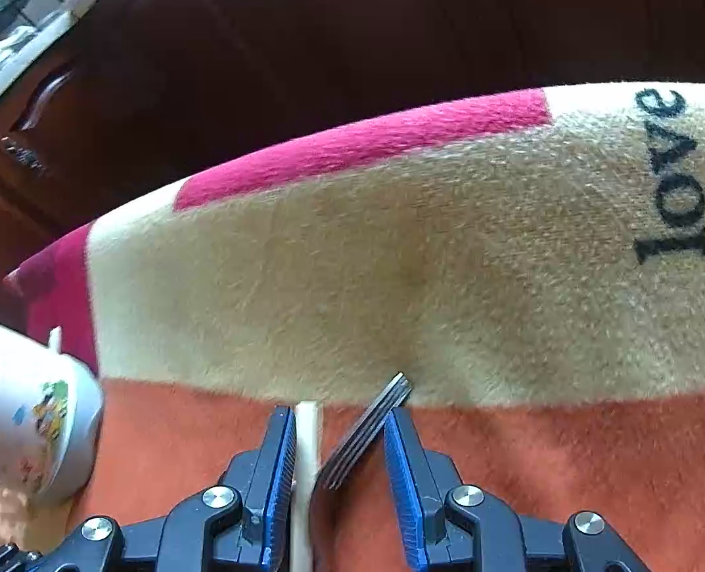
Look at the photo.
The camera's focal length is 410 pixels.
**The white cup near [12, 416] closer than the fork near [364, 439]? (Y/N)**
N

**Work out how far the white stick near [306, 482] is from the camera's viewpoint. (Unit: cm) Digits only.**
11.7

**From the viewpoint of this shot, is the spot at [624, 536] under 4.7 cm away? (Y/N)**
N

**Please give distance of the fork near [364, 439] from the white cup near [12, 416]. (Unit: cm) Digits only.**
19.1

